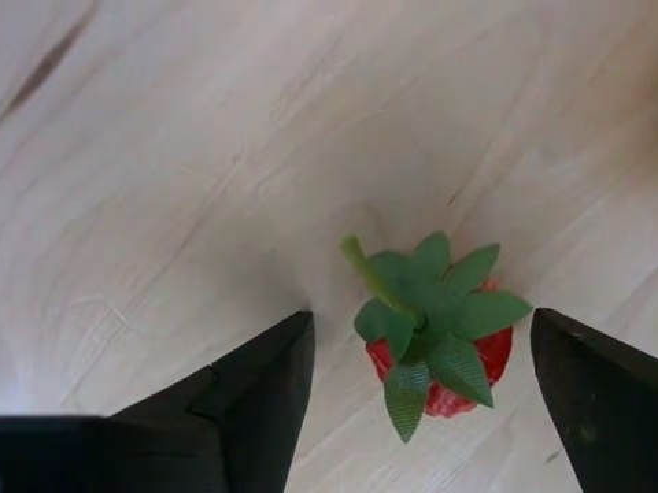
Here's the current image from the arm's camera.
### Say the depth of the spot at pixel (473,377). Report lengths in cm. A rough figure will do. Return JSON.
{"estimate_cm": 9}

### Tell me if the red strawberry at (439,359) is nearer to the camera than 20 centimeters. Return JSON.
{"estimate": true}

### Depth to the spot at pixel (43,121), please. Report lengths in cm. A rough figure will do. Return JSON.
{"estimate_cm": 10}

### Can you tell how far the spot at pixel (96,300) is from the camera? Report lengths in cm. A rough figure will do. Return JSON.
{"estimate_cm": 11}

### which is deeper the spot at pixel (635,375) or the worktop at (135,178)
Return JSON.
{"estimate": "worktop at (135,178)"}

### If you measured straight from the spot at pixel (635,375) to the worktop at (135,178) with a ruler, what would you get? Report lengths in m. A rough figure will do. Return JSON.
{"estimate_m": 0.11}

